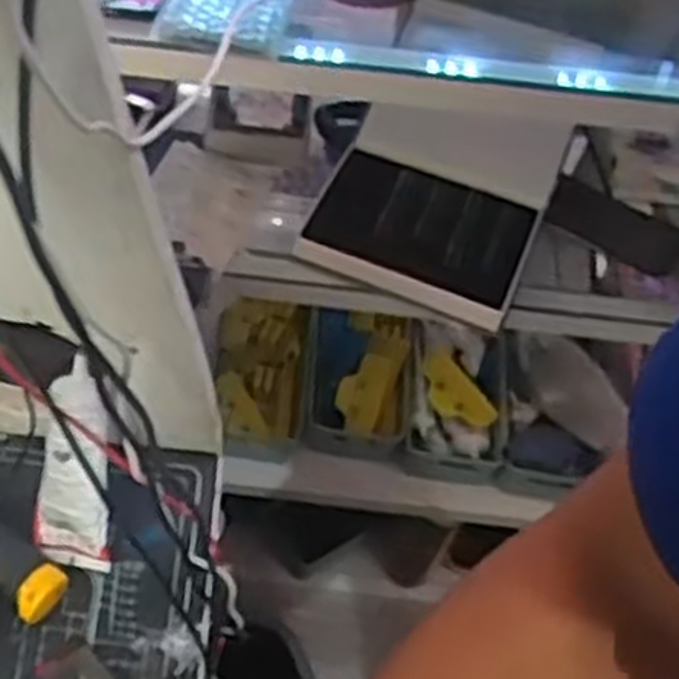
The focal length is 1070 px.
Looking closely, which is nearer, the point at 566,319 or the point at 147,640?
the point at 147,640

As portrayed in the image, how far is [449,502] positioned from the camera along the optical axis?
117.8cm

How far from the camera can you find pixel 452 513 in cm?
118.2

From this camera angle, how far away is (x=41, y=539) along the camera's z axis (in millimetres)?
593

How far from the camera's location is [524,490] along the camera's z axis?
1.168m

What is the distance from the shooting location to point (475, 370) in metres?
1.185

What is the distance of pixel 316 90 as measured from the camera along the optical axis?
29.09 inches

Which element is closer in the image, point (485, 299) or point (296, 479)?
point (485, 299)

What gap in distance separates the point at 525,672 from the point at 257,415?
0.782m

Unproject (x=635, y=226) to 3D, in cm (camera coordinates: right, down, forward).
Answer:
(26.7, -10.6, 103.1)

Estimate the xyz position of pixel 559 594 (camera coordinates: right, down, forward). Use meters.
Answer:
(0.075, 0.089, 0.399)

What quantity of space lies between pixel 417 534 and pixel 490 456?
259 millimetres

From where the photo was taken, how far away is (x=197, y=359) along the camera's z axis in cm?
57.2

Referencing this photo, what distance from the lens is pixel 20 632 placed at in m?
0.575

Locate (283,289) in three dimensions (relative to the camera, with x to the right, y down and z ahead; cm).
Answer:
(-5.1, -4.5, 94.3)

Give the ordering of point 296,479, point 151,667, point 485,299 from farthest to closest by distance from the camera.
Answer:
point 296,479
point 485,299
point 151,667

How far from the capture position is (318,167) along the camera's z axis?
1038mm

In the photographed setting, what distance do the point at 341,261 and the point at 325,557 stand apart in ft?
1.832

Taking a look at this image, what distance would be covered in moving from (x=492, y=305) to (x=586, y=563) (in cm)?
53.2

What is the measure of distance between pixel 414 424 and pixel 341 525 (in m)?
0.249

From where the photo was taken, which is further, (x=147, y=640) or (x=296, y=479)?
(x=296, y=479)

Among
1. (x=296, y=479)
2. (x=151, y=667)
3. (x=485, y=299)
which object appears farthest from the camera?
(x=296, y=479)

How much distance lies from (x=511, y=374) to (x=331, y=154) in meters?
0.331
